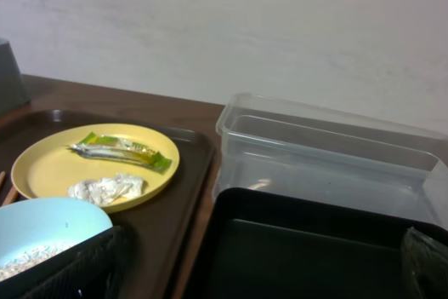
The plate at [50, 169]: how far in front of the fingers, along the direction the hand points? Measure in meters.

0.223 meters.

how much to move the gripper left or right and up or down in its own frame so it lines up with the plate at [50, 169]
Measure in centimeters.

Aligning the claw with the plate at [50, 169] in the end effector's frame takes 25.9 centimeters left and 8.7 centimeters down.

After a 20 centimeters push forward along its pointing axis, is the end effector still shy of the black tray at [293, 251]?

No.

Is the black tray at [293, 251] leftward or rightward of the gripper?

I'm going with right.

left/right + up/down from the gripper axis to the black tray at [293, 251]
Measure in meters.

The gripper should go 0.035 meters right and 0.151 meters down.

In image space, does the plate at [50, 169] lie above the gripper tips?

Yes.

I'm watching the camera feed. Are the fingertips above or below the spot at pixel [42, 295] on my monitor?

The fingertips appear above the spot at pixel [42, 295] in the camera image.

